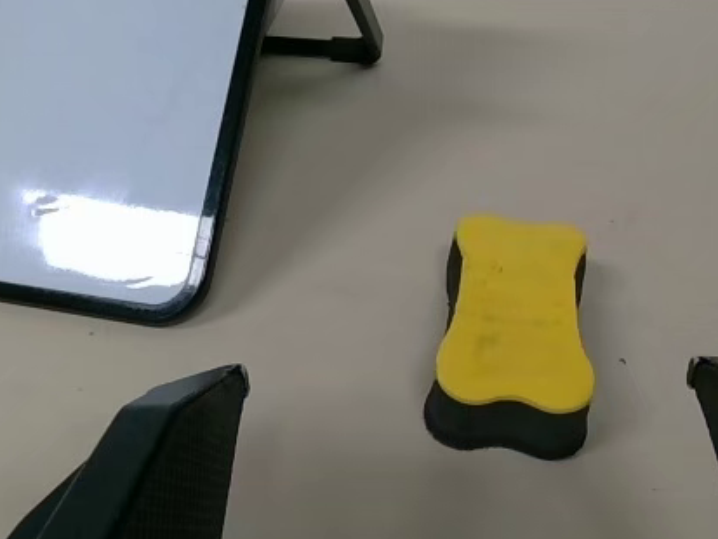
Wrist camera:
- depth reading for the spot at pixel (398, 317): 19 cm
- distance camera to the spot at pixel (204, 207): 19 cm
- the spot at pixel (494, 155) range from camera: 23 cm
